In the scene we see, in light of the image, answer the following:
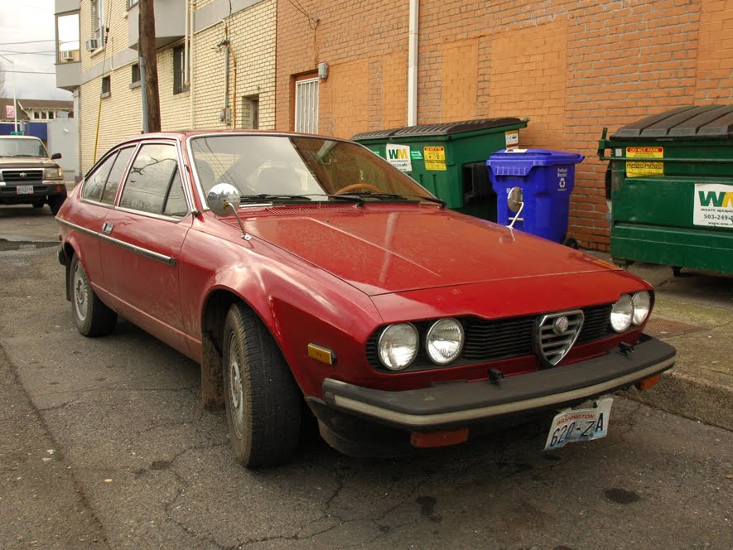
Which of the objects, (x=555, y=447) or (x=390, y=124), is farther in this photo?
(x=390, y=124)

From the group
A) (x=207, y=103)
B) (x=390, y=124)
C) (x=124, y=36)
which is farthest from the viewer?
(x=124, y=36)

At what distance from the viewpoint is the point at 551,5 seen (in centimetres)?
804

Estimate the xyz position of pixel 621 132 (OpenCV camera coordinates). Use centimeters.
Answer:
(212, -118, 585)

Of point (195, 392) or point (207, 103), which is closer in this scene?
point (195, 392)

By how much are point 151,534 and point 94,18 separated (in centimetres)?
2834

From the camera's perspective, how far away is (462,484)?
2.97 m

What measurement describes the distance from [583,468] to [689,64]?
5.05m

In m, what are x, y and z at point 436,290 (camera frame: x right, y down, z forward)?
(0.26, 0.06, 2.59)

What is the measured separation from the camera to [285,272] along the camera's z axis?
2.75 meters

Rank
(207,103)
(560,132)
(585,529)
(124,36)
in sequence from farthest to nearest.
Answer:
(124,36) > (207,103) > (560,132) > (585,529)

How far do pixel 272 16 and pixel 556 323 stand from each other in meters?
12.5

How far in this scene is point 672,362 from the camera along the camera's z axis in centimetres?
307

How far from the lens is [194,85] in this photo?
17130 millimetres

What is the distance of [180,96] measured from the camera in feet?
59.7

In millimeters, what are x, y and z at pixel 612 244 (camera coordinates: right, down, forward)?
(2139, -263, 6116)

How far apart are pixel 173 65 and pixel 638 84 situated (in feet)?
47.8

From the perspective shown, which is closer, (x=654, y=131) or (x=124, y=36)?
(x=654, y=131)

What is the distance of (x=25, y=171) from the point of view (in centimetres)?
1469

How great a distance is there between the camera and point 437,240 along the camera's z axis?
3281mm

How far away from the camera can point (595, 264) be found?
3.28m

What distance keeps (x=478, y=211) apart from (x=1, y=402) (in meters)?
5.25

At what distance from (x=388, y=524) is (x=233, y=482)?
727 mm
